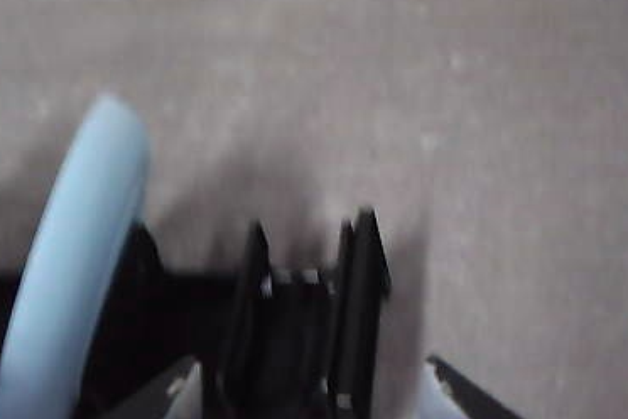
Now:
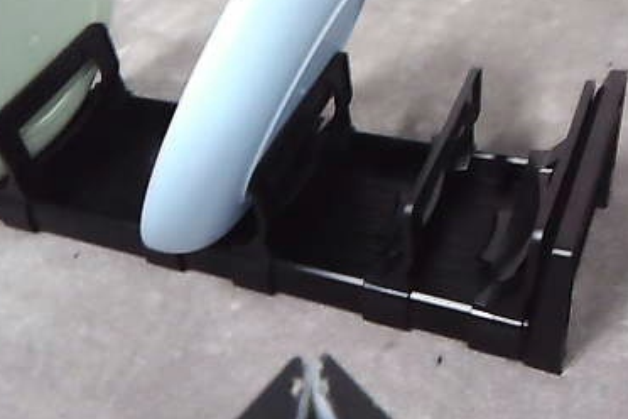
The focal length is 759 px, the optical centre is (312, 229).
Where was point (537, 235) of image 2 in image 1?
[324, 385]
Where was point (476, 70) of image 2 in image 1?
[255, 222]
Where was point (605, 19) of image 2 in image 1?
[363, 106]
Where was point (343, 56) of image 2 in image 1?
[141, 230]
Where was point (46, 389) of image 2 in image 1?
out of view
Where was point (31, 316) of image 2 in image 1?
out of view
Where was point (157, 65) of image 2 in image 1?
out of view
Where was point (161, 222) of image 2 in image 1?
out of view
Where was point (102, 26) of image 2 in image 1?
out of view
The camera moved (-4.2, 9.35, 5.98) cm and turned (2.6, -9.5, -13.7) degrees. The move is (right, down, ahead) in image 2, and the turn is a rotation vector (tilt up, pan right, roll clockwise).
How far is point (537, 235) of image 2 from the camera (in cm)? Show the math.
In image 1: (324, 385)
Lens distortion: small
With the camera's turn undone = (324, 385) rotated by (-2.6, 9.5, 13.7) degrees = (408, 437)
Shift in y = 437 - 235 = 202 px
Pixels from centre = 437 - 229 = 208 px
Depth = (focal length * move down - pixels from centre * move ahead) / shift = (759 * 9.35 - 208 * 5.98) / 202 = (7096.65 - 1243.84) / 202 = 5852.81 / 202 = 29.0 cm
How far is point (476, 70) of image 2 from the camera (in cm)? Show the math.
In image 1: (255, 222)
Lens distortion: small
With the camera's turn undone = (255, 222) rotated by (-2.6, 9.5, 13.7) degrees = (379, 258)
Shift in y = 258 - 70 = 188 px
Pixels from centre = 258 - 229 = 29 px
Depth = (focal length * move down - pixels from centre * move ahead) / shift = (759 * 9.35 - 29 * 5.98) / 188 = (7096.65 - 173.42) / 188 = 6923.23 / 188 = 36.8 cm
